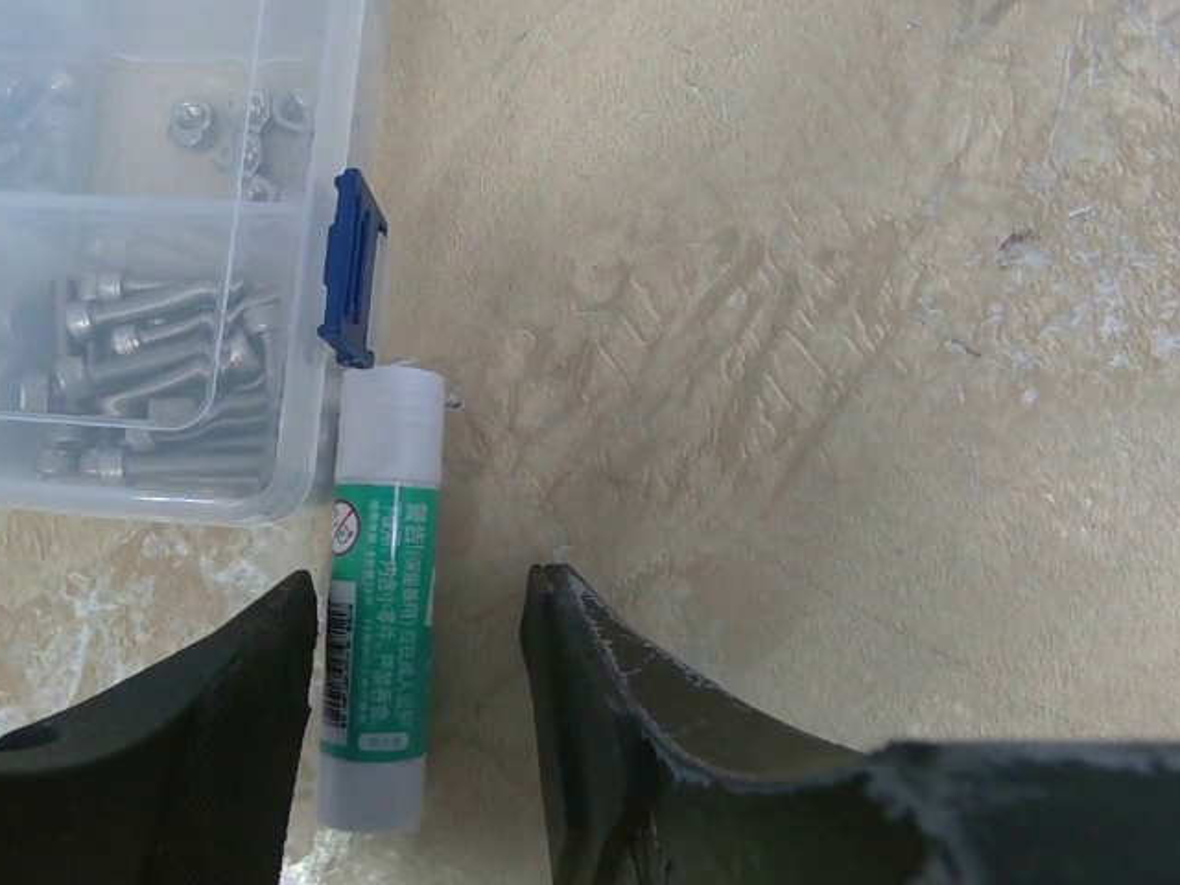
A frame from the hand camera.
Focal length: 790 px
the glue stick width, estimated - 17 mm.
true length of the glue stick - 77 mm.
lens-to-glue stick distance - 134 mm.
